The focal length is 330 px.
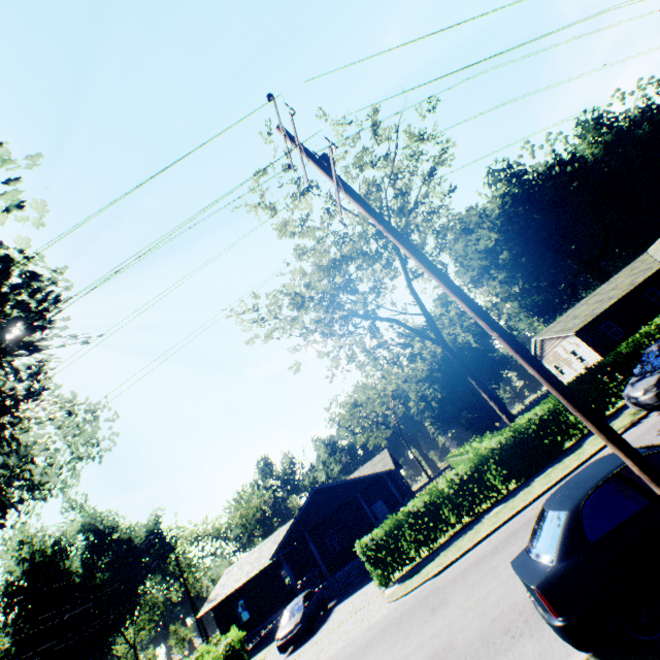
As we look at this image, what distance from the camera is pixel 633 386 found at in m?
12.9

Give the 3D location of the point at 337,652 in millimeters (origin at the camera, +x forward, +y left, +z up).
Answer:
(12156, -285, -11871)

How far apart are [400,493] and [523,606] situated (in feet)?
78.4

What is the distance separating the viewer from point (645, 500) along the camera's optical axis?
4707mm

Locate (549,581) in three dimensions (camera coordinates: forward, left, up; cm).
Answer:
(468, -311, -356)

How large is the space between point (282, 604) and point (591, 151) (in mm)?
95415

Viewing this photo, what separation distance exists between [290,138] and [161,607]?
10522cm

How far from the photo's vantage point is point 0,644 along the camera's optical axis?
56.8 metres

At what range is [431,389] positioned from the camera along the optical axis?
2255 inches

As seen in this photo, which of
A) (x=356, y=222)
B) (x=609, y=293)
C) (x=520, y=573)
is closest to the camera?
(x=520, y=573)

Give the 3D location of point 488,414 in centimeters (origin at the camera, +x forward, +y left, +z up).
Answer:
(5466, -2622, -1392)

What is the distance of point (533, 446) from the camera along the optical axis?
16.4 meters

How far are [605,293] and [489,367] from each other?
2611 centimetres

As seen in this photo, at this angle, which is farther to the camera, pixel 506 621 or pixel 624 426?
pixel 624 426

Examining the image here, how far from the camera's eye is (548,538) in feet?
16.9

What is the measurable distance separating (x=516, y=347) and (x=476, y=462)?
45.8 ft

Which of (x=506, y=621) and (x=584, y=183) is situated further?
(x=584, y=183)

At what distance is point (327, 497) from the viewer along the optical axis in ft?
84.8

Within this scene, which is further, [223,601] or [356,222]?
[223,601]

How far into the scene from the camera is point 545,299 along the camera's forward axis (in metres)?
65.5

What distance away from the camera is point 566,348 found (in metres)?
32.3

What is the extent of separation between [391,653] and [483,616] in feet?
10.9

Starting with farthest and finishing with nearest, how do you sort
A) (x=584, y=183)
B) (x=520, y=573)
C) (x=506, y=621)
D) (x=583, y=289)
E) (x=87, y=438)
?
(x=583, y=289), (x=584, y=183), (x=87, y=438), (x=506, y=621), (x=520, y=573)
